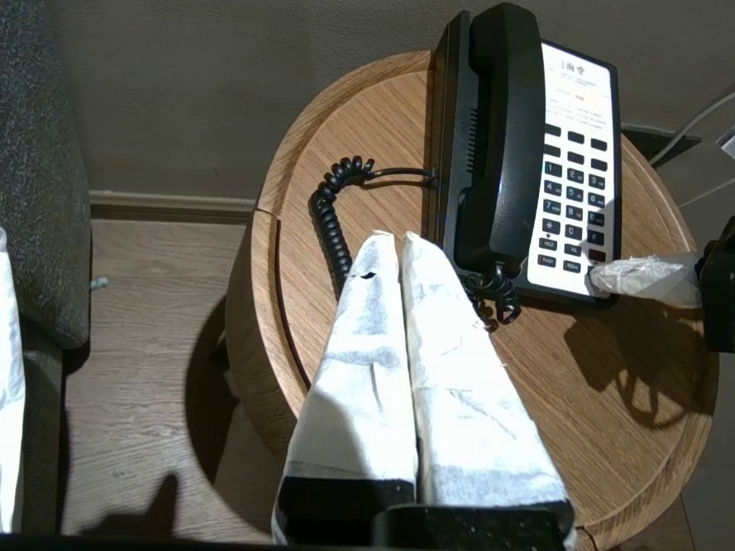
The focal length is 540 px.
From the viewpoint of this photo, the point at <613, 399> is 42.9cm away.
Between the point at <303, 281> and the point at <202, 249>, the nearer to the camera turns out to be the point at <303, 281>.
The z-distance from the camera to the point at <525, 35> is 38.6cm.
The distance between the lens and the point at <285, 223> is 37.2cm.
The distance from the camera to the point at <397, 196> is 41.1cm.
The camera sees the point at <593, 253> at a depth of 41.2cm.
